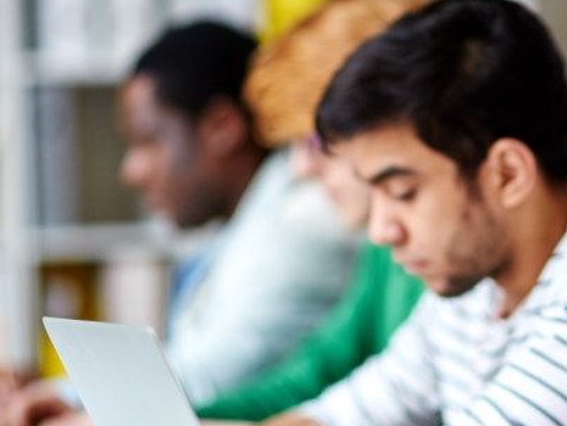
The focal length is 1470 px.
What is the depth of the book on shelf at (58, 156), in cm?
332.0
